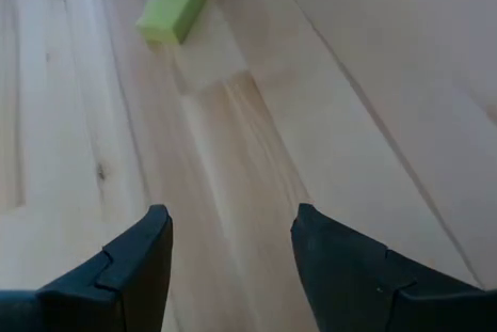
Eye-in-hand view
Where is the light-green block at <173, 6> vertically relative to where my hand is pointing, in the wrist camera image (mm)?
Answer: up 75 millimeters
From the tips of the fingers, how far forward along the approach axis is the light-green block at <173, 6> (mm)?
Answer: ~157 millimeters
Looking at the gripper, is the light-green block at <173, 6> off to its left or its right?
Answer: left
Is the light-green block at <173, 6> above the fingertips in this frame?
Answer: yes
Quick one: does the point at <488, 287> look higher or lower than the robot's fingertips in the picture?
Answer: lower
